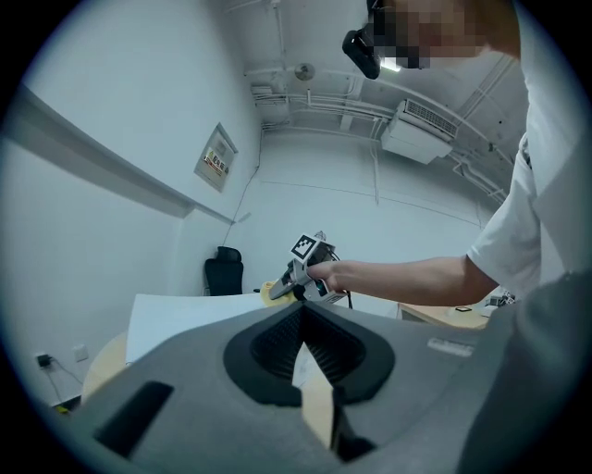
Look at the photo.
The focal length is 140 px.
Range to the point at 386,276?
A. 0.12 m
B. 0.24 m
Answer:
B. 0.24 m
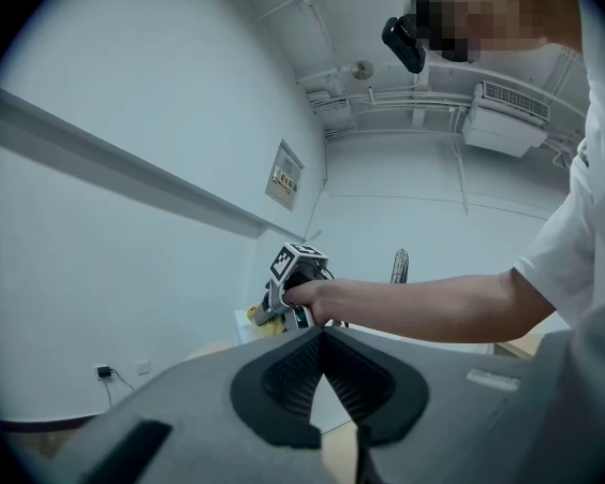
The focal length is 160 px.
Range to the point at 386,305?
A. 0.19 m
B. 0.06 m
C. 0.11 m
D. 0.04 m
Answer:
A. 0.19 m
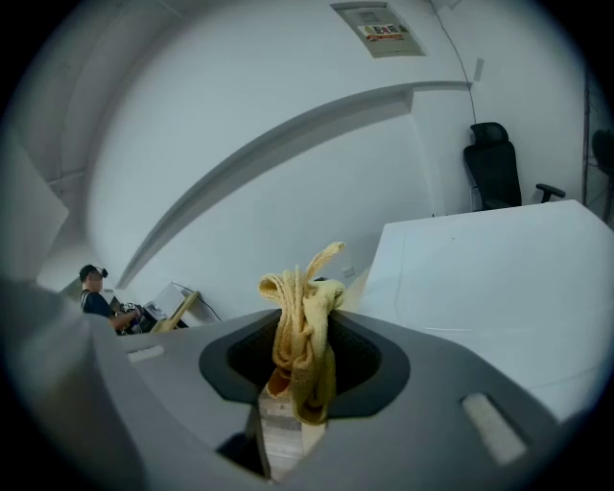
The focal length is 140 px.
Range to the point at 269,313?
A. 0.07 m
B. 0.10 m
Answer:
B. 0.10 m
